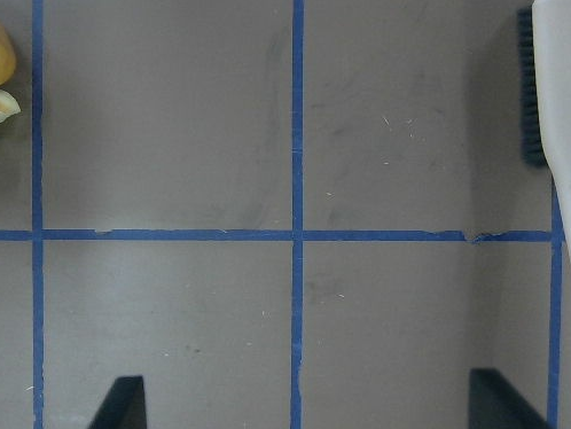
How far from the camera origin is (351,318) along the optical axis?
0.503 metres

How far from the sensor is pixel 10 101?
46.5cm

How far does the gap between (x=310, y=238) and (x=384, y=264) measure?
73mm

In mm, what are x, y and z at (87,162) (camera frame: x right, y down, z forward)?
(-185, -49, 488)

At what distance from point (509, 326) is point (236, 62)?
35.1 cm

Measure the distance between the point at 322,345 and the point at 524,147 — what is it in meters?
0.260

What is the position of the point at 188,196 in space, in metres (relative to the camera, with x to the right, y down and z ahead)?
(-0.090, -0.017, 0.492)

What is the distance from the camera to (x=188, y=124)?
1.597ft

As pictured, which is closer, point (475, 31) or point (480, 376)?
point (480, 376)

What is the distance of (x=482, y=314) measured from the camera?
50.6cm

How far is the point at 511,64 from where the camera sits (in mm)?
488

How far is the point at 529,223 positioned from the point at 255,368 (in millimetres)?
287

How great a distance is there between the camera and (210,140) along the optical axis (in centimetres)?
48.8

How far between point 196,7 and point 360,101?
0.569 feet

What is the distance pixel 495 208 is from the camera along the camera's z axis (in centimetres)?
49.8

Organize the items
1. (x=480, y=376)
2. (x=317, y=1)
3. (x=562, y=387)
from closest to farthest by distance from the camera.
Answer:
(x=480, y=376) → (x=317, y=1) → (x=562, y=387)

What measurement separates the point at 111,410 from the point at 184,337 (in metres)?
0.386

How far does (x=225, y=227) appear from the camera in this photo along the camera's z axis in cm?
49.5

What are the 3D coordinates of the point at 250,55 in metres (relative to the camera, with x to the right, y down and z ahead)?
(-0.032, -0.146, 0.483)

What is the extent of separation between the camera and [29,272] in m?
0.494

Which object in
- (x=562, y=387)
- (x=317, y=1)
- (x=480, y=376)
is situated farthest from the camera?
(x=562, y=387)

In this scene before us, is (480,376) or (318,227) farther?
(318,227)
